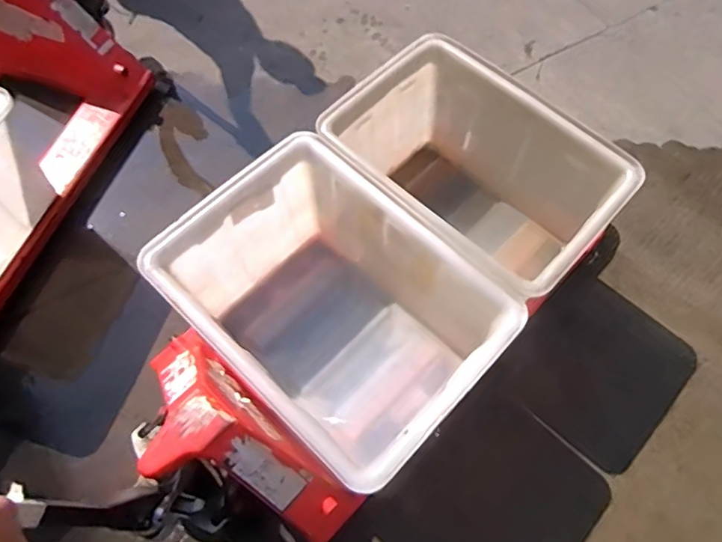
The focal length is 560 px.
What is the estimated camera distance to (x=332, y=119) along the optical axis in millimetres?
1437

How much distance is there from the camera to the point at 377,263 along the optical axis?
4.973 feet

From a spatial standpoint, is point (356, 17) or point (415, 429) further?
point (356, 17)

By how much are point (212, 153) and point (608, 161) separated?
4.989 feet

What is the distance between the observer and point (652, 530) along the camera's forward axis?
144.3 cm

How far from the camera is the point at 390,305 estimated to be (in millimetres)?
1627

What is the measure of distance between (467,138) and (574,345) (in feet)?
2.401

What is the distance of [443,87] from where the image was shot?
5.388 ft

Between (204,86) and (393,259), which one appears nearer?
(393,259)

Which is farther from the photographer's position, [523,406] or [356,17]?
[356,17]

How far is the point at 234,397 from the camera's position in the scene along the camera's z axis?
4.224ft

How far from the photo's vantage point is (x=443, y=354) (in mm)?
1539

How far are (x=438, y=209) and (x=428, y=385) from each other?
2.062 ft

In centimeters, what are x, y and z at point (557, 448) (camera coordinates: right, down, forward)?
(55.9, 50.5, 155.2)

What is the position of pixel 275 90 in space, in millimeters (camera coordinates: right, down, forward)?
(-319, -680, 2115)

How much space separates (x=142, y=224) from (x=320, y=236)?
63.9 centimetres

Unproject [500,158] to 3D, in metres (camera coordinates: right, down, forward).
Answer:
(0.420, -0.338, 1.642)

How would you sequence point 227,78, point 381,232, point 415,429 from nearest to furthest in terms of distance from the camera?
1. point 415,429
2. point 381,232
3. point 227,78

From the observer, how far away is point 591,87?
2095 millimetres

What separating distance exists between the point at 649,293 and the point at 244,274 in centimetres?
127.9

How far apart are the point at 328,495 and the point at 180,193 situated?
1.118 meters

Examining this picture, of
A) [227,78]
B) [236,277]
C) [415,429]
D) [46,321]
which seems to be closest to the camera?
[415,429]

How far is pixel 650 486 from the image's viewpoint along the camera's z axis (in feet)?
4.917
